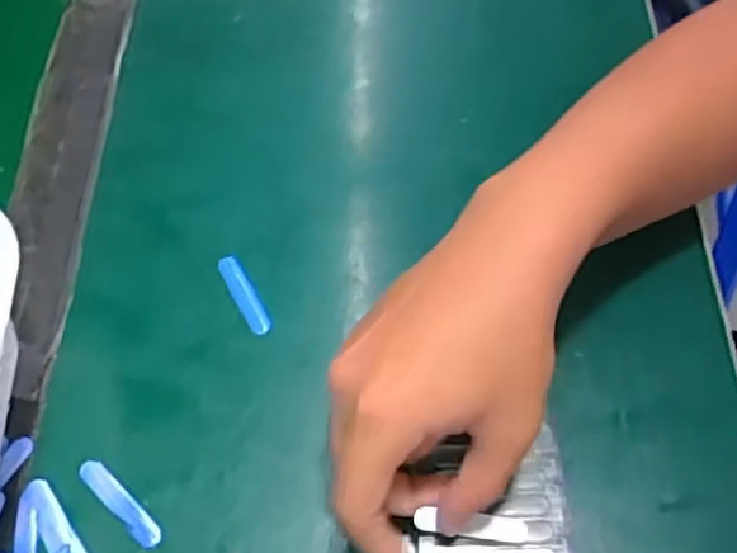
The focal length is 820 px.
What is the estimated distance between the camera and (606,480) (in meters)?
0.378

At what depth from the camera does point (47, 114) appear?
501 mm

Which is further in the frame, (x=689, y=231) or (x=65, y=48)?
(x=65, y=48)

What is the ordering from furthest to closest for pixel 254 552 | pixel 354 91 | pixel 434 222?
1. pixel 354 91
2. pixel 434 222
3. pixel 254 552

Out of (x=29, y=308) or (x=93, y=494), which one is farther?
(x=29, y=308)

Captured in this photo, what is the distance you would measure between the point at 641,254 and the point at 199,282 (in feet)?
0.782

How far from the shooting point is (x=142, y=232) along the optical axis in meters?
0.463

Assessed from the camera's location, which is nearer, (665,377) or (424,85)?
(665,377)

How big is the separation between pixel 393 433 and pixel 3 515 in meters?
0.194

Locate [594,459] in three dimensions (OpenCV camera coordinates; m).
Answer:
(0.106, 0.086, 0.383)

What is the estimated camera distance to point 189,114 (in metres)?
0.514

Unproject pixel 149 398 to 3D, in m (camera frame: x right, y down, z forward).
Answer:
(-0.107, 0.060, 0.406)

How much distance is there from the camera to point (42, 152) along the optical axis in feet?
1.599

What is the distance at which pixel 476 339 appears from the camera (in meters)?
0.310

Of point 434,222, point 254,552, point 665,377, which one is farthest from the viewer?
point 434,222

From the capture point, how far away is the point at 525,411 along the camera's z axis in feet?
1.050

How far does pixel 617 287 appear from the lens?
0.433 m

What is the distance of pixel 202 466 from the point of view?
0.391 metres

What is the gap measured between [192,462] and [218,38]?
289 millimetres

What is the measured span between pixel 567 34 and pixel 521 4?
43 mm

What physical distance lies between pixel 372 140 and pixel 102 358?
0.201 metres

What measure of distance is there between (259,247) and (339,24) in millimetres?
178

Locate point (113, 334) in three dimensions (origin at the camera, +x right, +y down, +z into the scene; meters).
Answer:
(-0.130, 0.029, 0.425)
